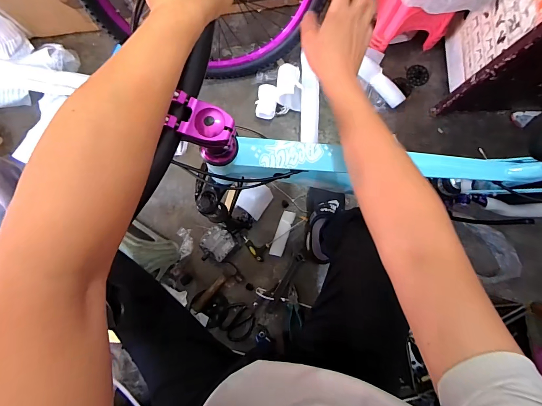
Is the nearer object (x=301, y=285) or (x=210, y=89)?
(x=301, y=285)

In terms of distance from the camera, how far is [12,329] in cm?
17.1

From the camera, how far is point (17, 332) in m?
0.172

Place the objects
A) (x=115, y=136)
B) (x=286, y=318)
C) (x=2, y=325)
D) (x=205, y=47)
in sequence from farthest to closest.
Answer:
(x=286, y=318) → (x=205, y=47) → (x=115, y=136) → (x=2, y=325)

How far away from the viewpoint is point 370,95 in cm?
103.7

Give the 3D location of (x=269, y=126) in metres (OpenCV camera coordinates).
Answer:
(-0.006, -0.262, 1.042)

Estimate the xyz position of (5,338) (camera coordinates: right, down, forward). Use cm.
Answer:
(-14.6, 7.5, 16.9)

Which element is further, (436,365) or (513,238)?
(513,238)

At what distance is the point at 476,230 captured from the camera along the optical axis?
3.413 feet

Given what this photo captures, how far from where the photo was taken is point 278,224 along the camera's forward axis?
99.1cm

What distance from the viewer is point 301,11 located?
860 mm

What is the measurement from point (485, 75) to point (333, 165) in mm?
632

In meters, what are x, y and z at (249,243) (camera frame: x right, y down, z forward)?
(-0.071, 0.132, 0.989)

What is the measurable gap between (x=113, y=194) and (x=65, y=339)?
9.3 cm

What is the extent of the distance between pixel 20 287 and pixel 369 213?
337 mm

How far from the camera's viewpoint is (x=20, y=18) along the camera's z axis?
0.950 m

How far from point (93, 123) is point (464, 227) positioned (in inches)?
44.95

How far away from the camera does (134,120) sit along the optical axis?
0.739 feet

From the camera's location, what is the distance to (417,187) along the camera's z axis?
338 millimetres

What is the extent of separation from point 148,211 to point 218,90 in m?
0.485

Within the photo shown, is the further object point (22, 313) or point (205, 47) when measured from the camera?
point (205, 47)

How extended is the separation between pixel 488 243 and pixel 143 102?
3.858 ft

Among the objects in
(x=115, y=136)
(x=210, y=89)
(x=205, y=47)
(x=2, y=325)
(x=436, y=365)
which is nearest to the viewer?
(x=2, y=325)
